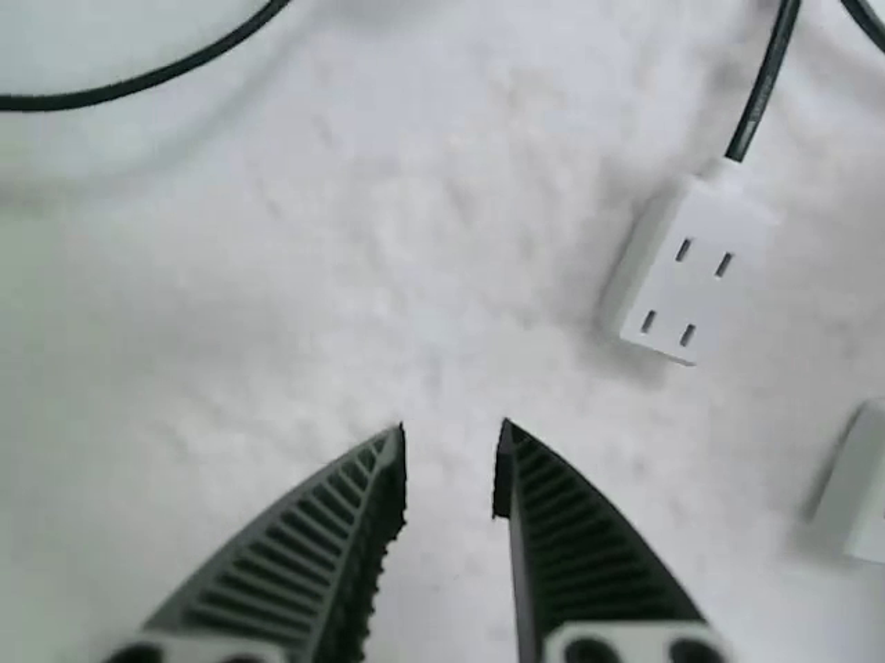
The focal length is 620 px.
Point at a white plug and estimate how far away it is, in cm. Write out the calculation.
Position in the image: (693, 258)
Opposite edges: (642, 346), (739, 173)
Size in the image = sqrt((739 - 642)^2 + (346 - 173)^2) = 198 px
Actual size: about 5.6 cm
Distance from the camera = focal length * actual size / size in the image = 620 * 5.6 / 198 = 17.5 cm
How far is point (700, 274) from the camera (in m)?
0.183
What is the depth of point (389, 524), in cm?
11.2
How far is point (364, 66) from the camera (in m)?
0.176
